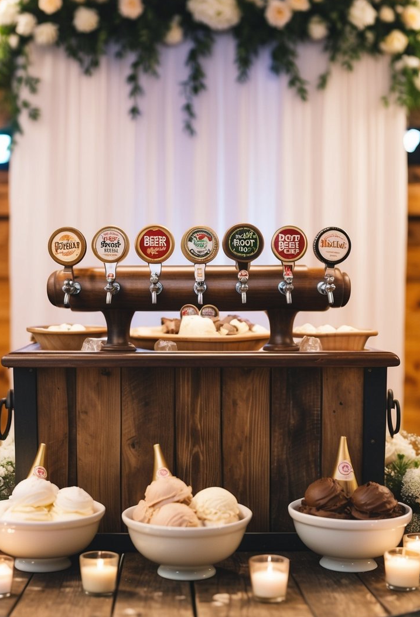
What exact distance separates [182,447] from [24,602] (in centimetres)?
54

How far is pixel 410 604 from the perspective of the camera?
1508 millimetres

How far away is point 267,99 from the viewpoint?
436cm

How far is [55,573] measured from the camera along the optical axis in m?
1.69

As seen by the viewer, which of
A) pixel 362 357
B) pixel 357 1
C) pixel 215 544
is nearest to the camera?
pixel 215 544

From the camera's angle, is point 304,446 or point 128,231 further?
point 128,231

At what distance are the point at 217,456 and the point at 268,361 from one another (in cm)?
27

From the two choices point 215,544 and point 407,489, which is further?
point 407,489

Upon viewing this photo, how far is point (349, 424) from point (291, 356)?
24cm

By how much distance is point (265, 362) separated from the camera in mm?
1860

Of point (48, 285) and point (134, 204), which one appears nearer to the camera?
point (48, 285)

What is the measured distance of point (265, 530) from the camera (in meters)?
1.90

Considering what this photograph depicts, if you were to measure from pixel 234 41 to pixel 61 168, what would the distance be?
4.01ft

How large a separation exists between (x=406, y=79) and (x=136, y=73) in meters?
1.54

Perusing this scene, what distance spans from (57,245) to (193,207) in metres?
2.47

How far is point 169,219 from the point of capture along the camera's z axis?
4.34 meters

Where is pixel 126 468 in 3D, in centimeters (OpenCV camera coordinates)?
(-21, 40, 188)

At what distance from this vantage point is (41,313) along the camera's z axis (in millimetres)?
4350

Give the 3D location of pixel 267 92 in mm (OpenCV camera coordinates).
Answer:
(330, -1237, 4352)

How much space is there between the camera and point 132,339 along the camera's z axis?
2.14 meters

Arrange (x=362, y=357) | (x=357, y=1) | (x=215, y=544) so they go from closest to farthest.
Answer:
(x=215, y=544) → (x=362, y=357) → (x=357, y=1)

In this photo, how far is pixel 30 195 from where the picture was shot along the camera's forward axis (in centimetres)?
434

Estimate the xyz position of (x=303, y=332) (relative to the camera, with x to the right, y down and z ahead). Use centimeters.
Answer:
(27, 7, 221)
